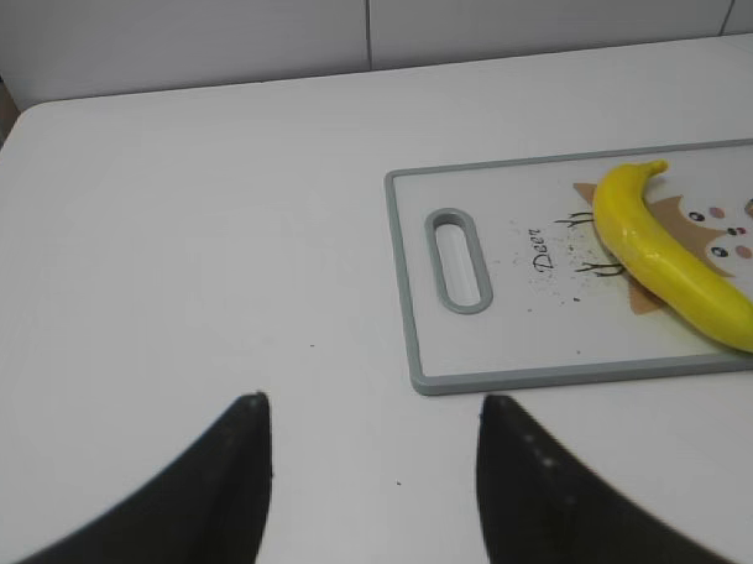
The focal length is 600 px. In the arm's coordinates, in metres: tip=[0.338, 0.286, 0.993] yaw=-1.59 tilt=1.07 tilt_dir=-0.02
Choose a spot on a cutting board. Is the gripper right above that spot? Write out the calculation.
Cutting board: at (582, 372)
Spot straight below the gripper: below the image
Gap right in the image ~ 0.138 m
Gap up in the image ~ 0.159 m
Image right, in the arm's axes = (cos(yaw), sin(yaw)) = (cos(-1.59), sin(-1.59)) = (-0.019, -1.000)
Image up, in the arm's axes = (-sin(yaw), cos(yaw)) = (1.000, -0.019)
Move = gap right * image right + gap up * image up = 0.138 * (-0.019, -1.000) + 0.159 * (1.000, -0.019) = (0.156, -0.141) m
New position = tip + move = (0.338, 0.286) + (0.156, -0.141) = (0.494, 0.145) m
Length of the move = sqrt(0.156**2 + (-0.141)**2) = 0.210 m
Lined up (within 0.02 m)? 0.210 >= 0.02, so no
